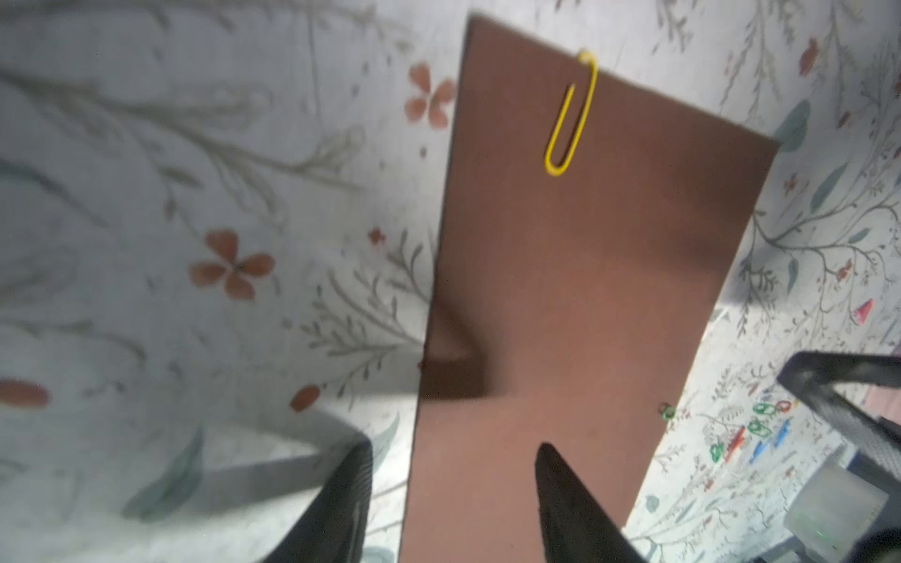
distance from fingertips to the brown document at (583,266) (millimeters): 73
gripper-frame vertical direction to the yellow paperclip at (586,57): up
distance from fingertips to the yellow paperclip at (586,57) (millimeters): 113
